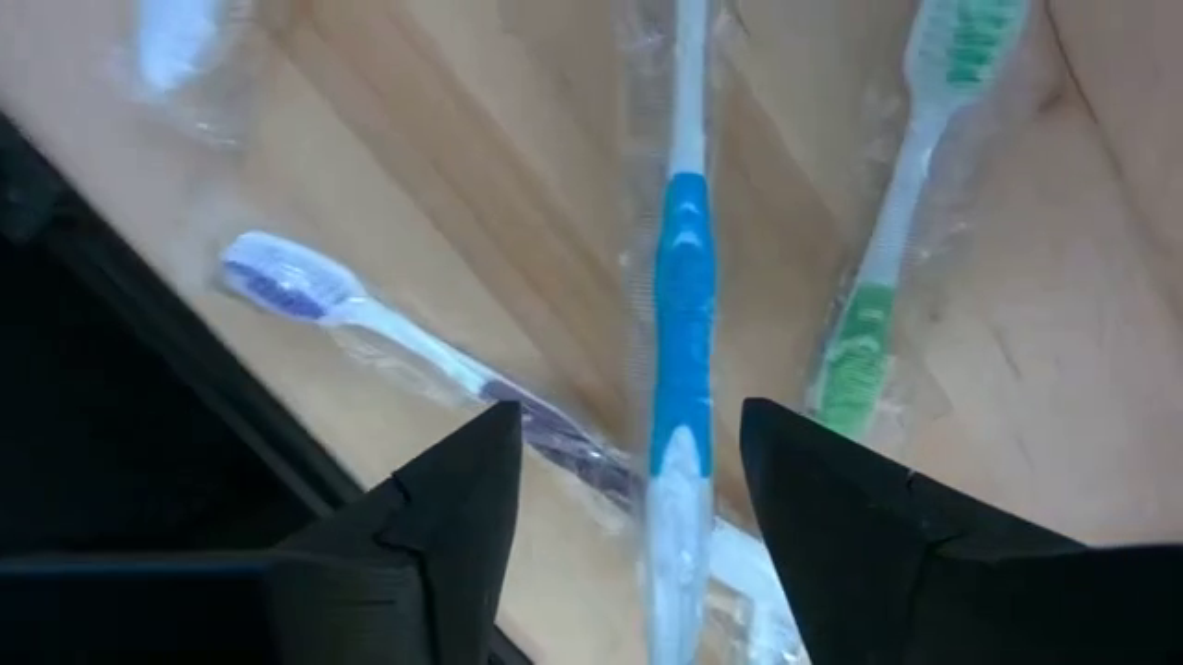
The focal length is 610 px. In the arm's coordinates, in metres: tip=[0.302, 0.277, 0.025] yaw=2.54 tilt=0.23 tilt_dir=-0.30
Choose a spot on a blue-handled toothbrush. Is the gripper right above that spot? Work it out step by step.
Blue-handled toothbrush: pixel (682, 314)
Going straight down, the gripper lands at: (653, 399)
Offset right in the picture ≈ 0.005 m
Offset up in the picture ≈ 0.018 m
Picture right, in the arm's axes = (cos(yaw), sin(yaw)) = (cos(2.54), sin(2.54)) = (-0.824, 0.566)
Picture up, in the arm's axes = (-sin(yaw), cos(yaw)) = (-0.566, -0.824)
Move = offset right × picture right + offset up × picture up = 0.005 × (-0.824, 0.566) + 0.018 × (-0.566, -0.824) = (-0.014, -0.012) m
New position = tip + move = (0.302, 0.277) + (-0.014, -0.012) = (0.288, 0.265) m
Distance to move = √((-0.014)² + (-0.012)²) = 0.018 m
Lined up (within 0.02 m)? 0.018 < 0.02, so yes
